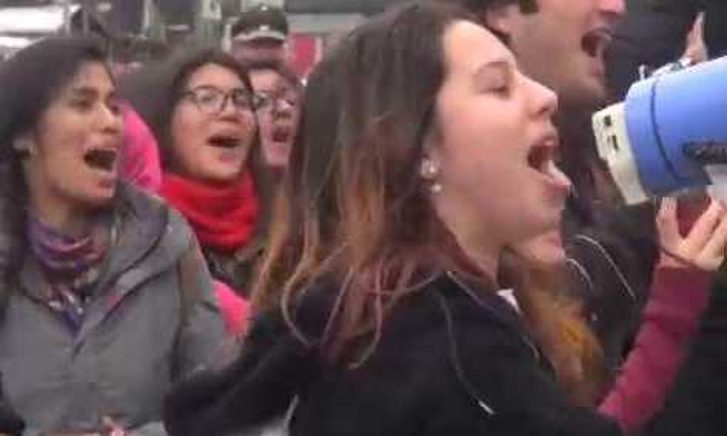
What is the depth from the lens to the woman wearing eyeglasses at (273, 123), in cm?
544.9
